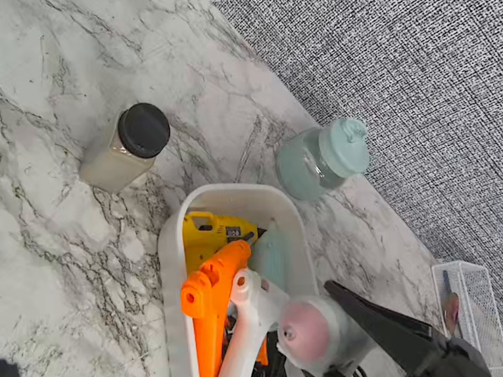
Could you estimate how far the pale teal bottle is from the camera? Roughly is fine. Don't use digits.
fifty-three centimetres
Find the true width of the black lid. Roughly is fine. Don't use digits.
four centimetres
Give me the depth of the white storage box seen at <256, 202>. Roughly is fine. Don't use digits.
forty-nine centimetres
